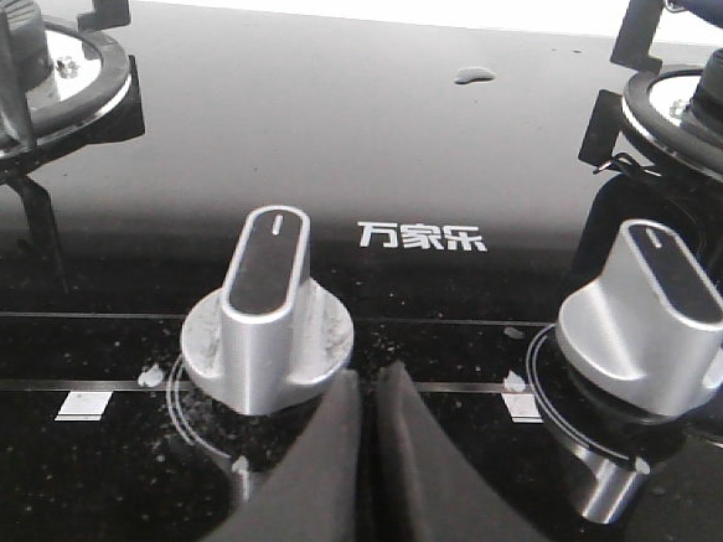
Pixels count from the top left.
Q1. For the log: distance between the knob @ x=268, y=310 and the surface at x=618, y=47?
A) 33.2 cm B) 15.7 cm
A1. A)

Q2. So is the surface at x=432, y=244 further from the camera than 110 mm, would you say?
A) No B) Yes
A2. B)

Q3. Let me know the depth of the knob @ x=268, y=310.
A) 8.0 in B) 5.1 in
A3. B)

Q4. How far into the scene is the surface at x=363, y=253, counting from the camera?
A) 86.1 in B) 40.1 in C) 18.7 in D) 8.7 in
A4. D)

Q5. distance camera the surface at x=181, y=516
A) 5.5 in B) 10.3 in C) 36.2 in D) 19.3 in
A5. A)

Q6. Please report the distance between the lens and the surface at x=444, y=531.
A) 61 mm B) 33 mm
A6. A)

